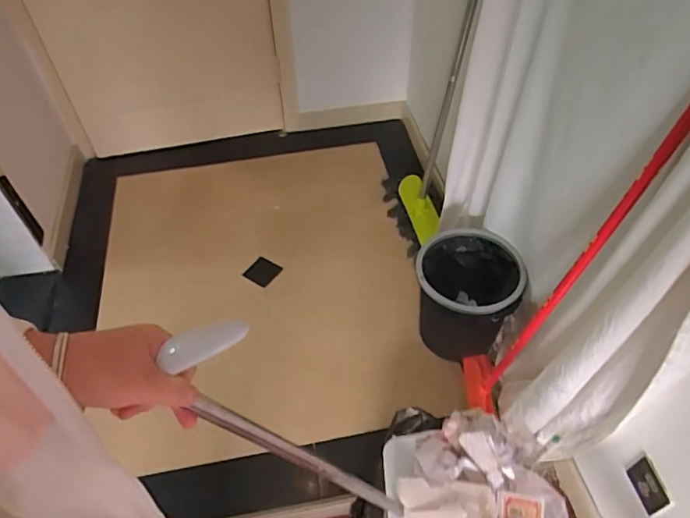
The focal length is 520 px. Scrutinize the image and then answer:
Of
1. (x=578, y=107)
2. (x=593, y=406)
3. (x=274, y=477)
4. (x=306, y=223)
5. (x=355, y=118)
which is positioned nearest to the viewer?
(x=578, y=107)

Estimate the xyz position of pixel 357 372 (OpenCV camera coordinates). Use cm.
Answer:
(3.7, 33.2, 151.8)

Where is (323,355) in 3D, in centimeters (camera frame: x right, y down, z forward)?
(-6.3, 28.7, 154.6)

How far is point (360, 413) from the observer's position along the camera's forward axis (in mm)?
1483

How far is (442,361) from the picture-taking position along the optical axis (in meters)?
1.465

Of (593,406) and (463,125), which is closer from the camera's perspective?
(593,406)

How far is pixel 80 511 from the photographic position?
1.418 ft

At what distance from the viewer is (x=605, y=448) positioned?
1.040 m

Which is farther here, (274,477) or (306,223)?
(306,223)

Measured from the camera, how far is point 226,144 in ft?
7.258

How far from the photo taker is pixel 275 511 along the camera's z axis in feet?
4.026

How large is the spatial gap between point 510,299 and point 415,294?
0.434m

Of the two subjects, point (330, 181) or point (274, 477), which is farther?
point (330, 181)

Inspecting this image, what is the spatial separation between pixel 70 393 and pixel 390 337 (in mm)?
1230

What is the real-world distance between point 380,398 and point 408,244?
1.774 feet

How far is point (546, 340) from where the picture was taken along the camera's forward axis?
108.6cm

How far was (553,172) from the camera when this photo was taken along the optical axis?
1061 millimetres

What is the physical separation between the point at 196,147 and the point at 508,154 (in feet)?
4.640

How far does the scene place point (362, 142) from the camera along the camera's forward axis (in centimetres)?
209.1

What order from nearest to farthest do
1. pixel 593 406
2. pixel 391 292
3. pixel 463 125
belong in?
pixel 593 406
pixel 463 125
pixel 391 292

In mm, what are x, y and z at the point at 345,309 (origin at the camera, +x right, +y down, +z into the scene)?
(0, 155, 1598)

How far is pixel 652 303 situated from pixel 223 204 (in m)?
1.502

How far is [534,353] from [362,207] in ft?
2.841
